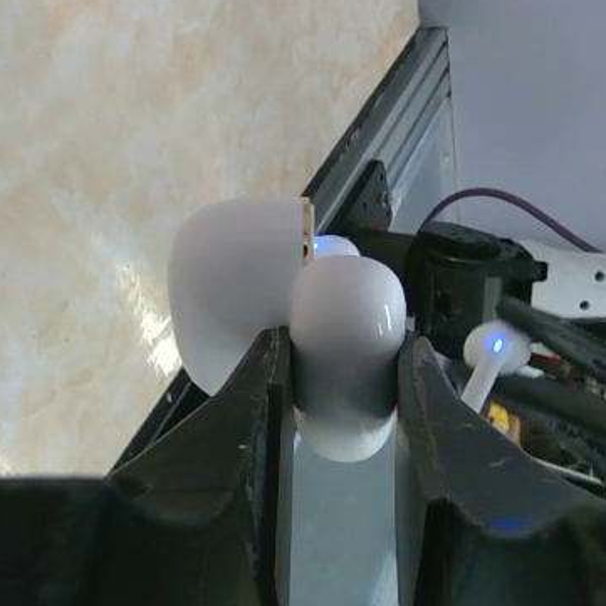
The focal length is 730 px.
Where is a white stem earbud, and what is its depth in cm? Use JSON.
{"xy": [348, 296], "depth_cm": 13.0}
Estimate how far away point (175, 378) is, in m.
0.401
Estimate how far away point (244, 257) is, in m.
0.142
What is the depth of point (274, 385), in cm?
11.3
